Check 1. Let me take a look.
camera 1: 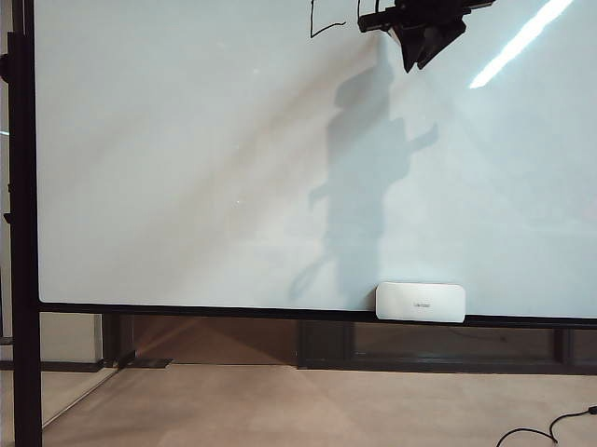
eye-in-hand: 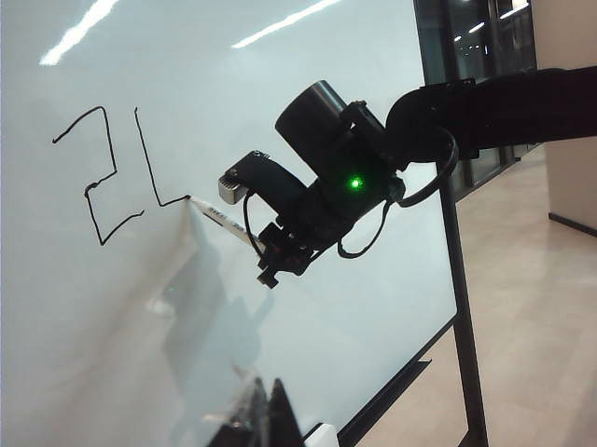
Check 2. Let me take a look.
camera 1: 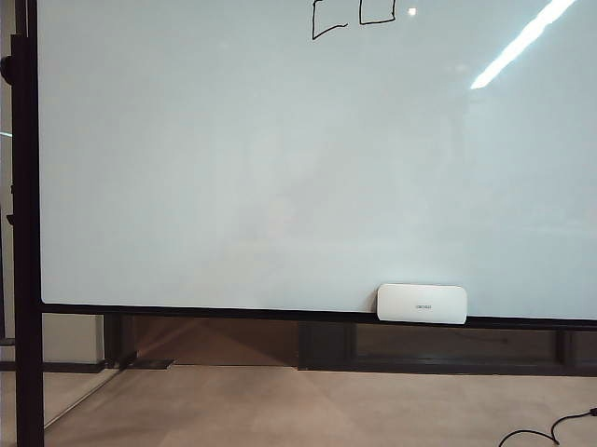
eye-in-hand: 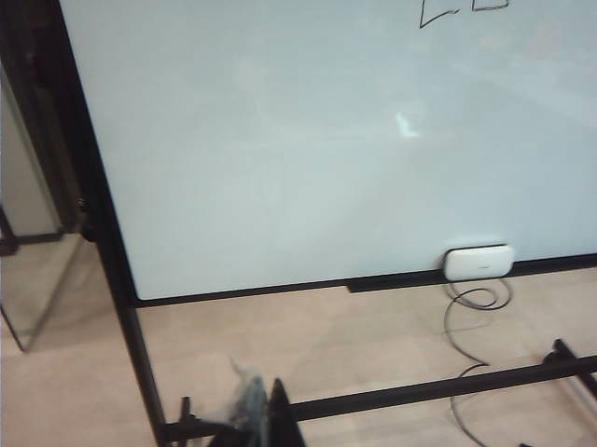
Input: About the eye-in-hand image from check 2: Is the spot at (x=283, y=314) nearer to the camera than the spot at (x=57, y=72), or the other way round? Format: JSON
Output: {"answer": "spot at (x=57, y=72)"}
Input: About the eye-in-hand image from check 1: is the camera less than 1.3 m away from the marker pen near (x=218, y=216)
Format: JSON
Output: {"answer": true}
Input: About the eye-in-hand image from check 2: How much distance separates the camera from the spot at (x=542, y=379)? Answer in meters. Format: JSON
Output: {"answer_m": 1.052}
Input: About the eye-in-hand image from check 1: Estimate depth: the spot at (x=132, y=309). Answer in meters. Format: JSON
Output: {"answer_m": 0.466}
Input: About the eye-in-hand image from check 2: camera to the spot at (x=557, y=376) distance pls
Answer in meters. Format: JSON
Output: {"answer_m": 1.057}
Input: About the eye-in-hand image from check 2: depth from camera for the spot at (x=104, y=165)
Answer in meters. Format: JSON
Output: {"answer_m": 0.622}
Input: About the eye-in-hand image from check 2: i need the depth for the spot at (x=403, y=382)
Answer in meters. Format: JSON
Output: {"answer_m": 1.422}
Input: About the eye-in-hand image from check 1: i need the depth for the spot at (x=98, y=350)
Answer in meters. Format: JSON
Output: {"answer_m": 0.443}
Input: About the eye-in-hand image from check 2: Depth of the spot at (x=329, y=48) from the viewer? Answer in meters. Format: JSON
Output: {"answer_m": 0.585}
